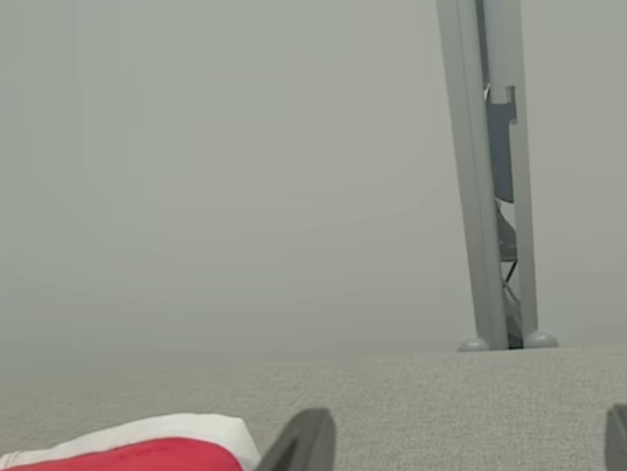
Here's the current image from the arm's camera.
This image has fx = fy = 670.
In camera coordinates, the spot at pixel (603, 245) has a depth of 0.648m.
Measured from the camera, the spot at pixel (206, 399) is 0.452m away.
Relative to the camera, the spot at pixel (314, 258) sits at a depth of 0.737m.
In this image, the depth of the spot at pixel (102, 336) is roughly 0.823m.
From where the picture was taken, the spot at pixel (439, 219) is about 0.691m away.
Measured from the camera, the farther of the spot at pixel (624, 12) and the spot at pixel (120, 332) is the spot at pixel (120, 332).
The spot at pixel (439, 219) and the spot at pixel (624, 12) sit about 0.252m from each other.
